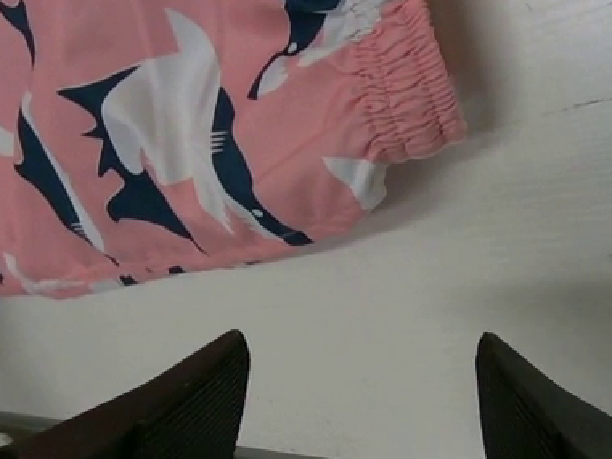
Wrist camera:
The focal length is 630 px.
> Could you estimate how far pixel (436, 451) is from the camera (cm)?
28.2 cm
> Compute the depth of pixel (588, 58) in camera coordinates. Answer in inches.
7.1 in
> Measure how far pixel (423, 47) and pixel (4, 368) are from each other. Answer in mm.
517 mm
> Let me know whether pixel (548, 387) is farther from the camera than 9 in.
no
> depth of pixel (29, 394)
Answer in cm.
55.7 cm
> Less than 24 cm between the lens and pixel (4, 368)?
no
